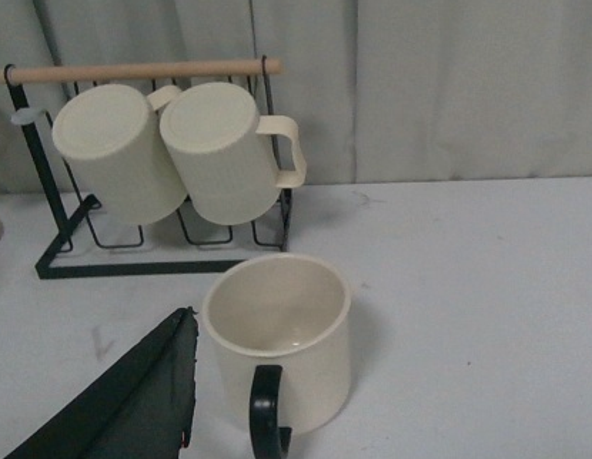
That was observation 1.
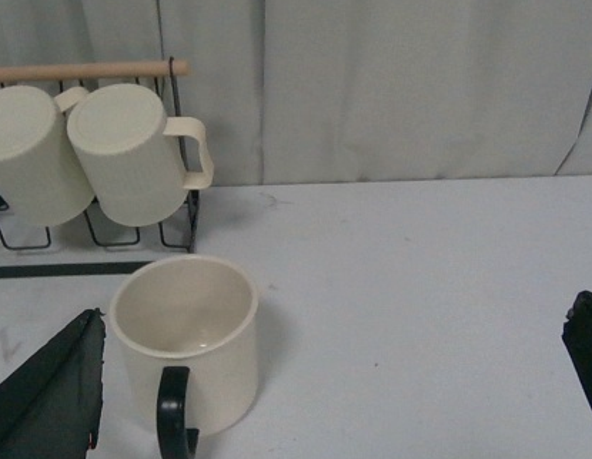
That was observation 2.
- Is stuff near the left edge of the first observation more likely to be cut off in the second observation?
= yes
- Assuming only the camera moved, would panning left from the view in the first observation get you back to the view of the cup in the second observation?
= no
